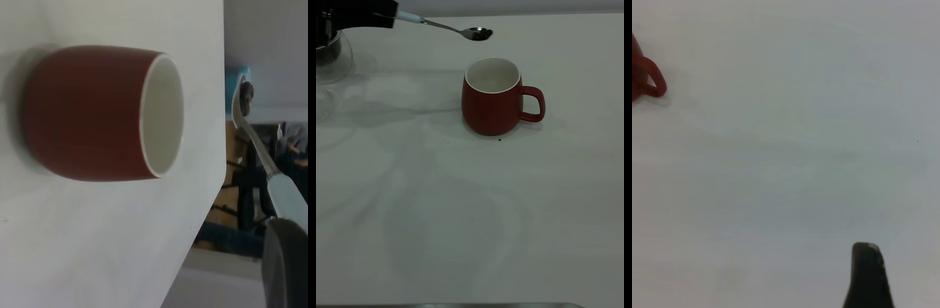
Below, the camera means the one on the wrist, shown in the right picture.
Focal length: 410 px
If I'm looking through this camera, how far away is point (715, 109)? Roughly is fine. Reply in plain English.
The range from the camera to point (715, 109) is 0.57 meters.

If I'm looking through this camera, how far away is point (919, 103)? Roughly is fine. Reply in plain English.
The range from the camera to point (919, 103) is 0.60 meters.

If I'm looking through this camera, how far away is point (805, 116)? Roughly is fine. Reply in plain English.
The range from the camera to point (805, 116) is 0.57 meters.

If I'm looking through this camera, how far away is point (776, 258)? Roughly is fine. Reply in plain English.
The range from the camera to point (776, 258) is 0.47 meters.

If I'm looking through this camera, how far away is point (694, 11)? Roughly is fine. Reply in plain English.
The range from the camera to point (694, 11) is 0.66 meters.

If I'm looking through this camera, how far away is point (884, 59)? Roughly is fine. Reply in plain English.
The range from the camera to point (884, 59) is 0.64 meters.

